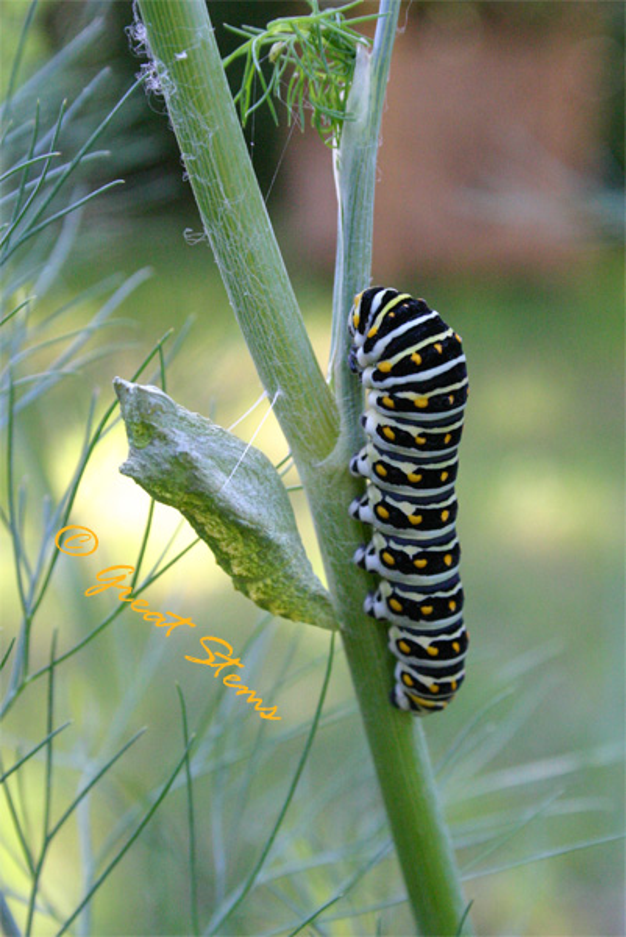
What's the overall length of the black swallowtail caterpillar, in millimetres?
It's 39 mm long.
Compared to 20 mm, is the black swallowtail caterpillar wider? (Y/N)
N
